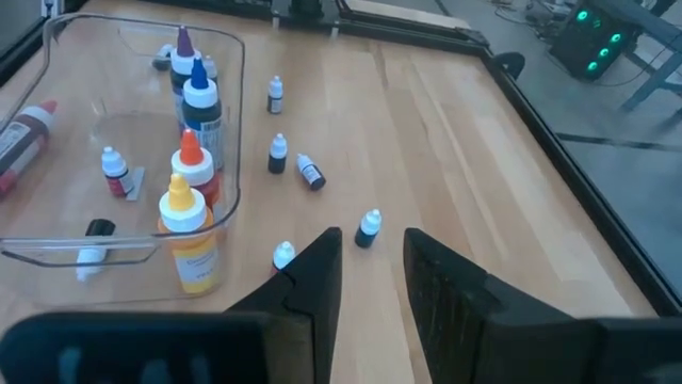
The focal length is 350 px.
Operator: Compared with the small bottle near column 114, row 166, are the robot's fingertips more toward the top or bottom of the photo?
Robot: The robot's fingertips are closer to the bottom edge than the small bottle near column 114, row 166.
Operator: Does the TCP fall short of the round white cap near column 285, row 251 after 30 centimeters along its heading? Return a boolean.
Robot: false
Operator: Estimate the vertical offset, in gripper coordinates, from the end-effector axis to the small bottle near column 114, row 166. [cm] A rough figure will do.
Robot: The up/down move of the end effector in its own frame that lines it up with the small bottle near column 114, row 166 is 3 centimeters down.
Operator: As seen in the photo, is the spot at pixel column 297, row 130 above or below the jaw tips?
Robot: In the photo, the spot at pixel column 297, row 130 is above the jaw tips.
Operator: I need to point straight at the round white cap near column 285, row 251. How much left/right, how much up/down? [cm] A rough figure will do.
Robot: In the wrist camera view, aligning the jaws with the round white cap near column 285, row 251 takes a move of 6 centimeters left and 9 centimeters down.
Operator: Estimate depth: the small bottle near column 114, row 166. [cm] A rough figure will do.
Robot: The small bottle near column 114, row 166 has a depth from the camera of 30 centimeters.
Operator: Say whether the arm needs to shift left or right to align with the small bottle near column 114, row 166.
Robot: For alignment with the small bottle near column 114, row 166, the direction of travel is left.
